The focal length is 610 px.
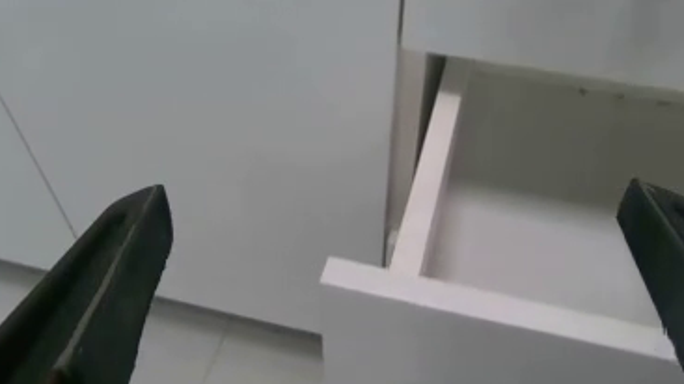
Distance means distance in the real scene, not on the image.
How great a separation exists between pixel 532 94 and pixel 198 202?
1.209 feet

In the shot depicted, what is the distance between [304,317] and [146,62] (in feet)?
1.11

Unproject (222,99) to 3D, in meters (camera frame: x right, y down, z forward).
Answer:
(-0.099, -0.075, 0.511)

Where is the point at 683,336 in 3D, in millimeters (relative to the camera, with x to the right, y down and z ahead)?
(60, 25, 105)

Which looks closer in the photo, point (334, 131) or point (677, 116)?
point (334, 131)

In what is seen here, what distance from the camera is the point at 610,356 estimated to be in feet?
0.91

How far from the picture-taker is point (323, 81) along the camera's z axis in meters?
0.47

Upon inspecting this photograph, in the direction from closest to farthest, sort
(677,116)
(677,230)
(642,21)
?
(677,230), (642,21), (677,116)

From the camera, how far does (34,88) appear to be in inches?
22.06

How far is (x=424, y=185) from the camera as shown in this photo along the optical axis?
0.39 meters

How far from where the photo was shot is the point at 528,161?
59.5 cm

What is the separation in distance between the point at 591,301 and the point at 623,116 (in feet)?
0.79

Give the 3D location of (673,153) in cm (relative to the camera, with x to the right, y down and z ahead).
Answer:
(32.9, -3.8, 60.4)

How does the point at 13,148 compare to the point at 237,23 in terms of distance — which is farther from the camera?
the point at 13,148

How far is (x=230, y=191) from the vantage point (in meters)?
0.58

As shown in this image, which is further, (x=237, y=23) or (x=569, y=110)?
(x=569, y=110)

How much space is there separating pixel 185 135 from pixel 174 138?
0.047 feet

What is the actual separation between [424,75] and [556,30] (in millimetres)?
96

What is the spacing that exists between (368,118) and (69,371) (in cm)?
41.1

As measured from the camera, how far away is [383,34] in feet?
1.41

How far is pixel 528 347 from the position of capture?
289 mm

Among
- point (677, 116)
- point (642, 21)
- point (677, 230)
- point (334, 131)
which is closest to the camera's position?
point (677, 230)

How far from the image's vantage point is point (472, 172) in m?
0.58
